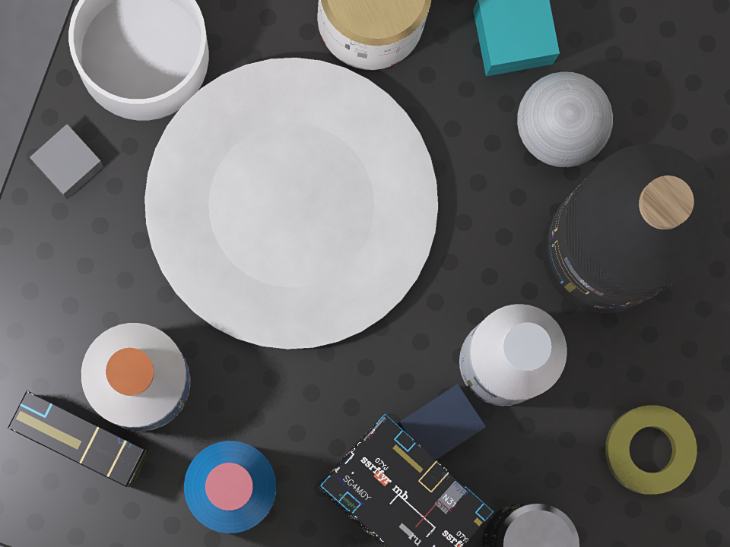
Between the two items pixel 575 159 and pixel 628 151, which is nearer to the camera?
pixel 628 151

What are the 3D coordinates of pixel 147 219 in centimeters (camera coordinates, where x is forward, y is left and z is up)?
(190.0, 14.8, 3.7)

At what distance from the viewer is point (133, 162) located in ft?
6.31

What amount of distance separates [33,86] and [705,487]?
3.506ft

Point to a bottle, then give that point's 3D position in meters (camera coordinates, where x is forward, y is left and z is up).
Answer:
(135, 377), at (1.758, 0.145, -0.065)

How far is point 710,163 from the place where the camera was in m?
1.93

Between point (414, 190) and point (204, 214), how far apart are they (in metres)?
0.15

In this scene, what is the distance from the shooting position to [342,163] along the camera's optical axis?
6.307 ft

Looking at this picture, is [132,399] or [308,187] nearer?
[132,399]

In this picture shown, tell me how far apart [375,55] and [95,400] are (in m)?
0.30

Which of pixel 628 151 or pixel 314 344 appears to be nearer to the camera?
pixel 628 151

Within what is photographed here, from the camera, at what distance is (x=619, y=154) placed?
66.65 inches

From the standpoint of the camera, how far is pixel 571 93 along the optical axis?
187.3cm

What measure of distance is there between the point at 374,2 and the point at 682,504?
0.41 metres

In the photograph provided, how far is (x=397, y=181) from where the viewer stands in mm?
1916

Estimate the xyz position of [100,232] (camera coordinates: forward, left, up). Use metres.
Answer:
(1.917, 0.182, 0.029)

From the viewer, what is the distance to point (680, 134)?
6.350ft

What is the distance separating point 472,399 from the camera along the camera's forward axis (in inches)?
75.42
